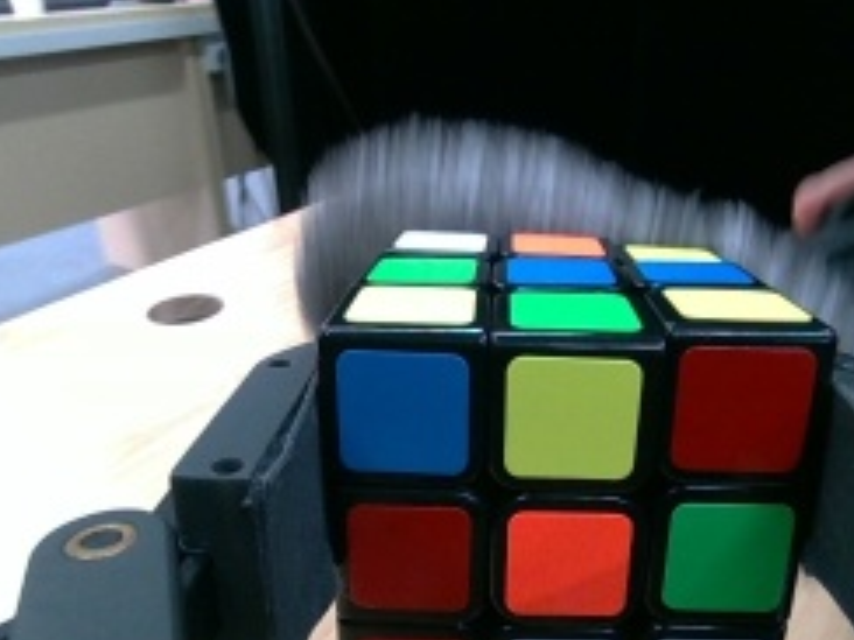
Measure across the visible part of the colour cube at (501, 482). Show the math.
True size: about 6.0 cm
Edges: (327, 478), (810, 490)
Size in pixels = sqrt((810 - 327)^2 + (490 - 478)^2) = 483 px
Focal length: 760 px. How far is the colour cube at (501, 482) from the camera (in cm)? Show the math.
Distance = focal length * true size / size in pixels = 760 * 6.0 / 483 = 9.4 cm
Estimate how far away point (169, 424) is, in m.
0.381
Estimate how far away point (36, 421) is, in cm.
38.4
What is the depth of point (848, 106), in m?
1.126
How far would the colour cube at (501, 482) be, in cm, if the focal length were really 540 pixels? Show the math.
Distance = focal length * true size / size in pixels = 540 * 6.0 / 483 = 6.7 cm
